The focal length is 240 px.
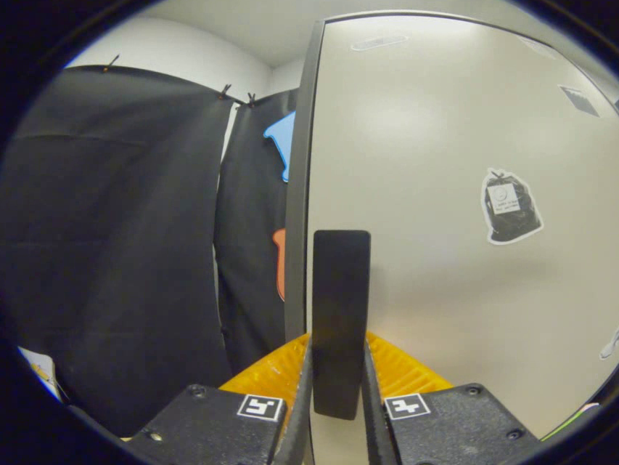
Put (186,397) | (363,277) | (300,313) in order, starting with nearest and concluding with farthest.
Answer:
(186,397) → (363,277) → (300,313)

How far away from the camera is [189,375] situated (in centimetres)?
63.1

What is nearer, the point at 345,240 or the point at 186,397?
the point at 186,397

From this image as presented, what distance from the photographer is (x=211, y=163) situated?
2.888 feet

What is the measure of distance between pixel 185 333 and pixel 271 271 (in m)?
0.437

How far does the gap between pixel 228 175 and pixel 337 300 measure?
41.10 inches

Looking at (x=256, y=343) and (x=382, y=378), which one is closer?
(x=382, y=378)

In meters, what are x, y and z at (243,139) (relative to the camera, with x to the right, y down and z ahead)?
(-0.321, -0.502, 1.011)

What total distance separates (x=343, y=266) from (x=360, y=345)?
51 mm

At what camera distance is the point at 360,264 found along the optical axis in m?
0.118

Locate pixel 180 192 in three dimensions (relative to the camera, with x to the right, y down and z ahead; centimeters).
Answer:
(-48.3, -17.4, 77.2)

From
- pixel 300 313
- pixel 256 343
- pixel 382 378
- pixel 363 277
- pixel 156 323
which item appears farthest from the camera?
pixel 256 343

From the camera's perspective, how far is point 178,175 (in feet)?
2.581

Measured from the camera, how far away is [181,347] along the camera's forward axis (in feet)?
2.183

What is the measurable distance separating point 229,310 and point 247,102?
1185 mm

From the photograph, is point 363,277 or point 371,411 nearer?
point 371,411

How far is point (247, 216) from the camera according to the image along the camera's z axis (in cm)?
95.6

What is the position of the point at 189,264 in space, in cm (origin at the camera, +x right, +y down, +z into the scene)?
(-43.6, 12.5, 76.7)

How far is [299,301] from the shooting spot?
17.3 centimetres

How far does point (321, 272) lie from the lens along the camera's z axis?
12.4 cm

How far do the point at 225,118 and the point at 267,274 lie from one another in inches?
32.46

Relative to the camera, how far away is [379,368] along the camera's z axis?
8.8 centimetres

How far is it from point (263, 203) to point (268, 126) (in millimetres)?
408
